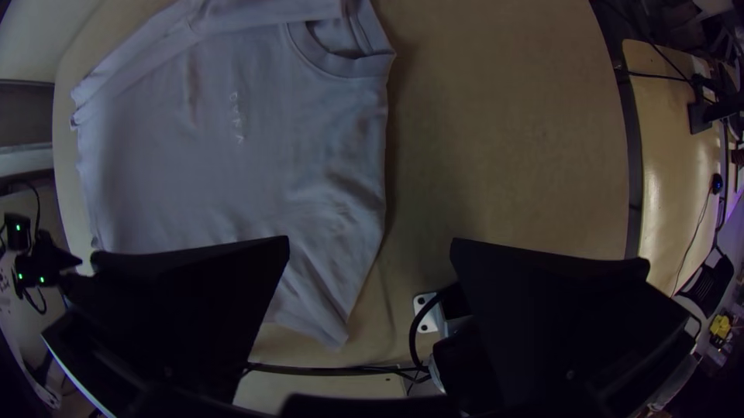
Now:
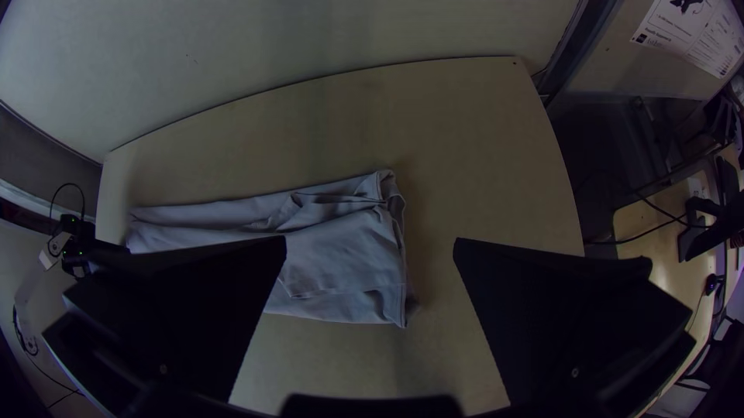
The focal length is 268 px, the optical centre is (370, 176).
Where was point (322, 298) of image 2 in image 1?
[262, 71]
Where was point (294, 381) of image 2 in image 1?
[234, 217]
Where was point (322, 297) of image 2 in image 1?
[261, 70]
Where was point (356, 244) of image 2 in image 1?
out of view
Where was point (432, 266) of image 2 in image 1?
[410, 9]
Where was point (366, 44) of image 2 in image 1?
out of view
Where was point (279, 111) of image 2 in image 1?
out of view
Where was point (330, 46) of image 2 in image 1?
out of view
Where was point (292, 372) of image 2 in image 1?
[231, 202]
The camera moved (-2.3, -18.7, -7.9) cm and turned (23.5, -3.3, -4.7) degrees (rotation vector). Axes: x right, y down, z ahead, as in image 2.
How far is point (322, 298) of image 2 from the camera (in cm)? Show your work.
In image 1: (262, 71)
Lens distortion: too large to triangulate
Estimated depth ≈ 35.5 cm
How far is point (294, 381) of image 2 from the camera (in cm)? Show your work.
In image 1: (234, 217)
Lens distortion: too large to triangulate
Estimated depth ≈ 31.7 cm
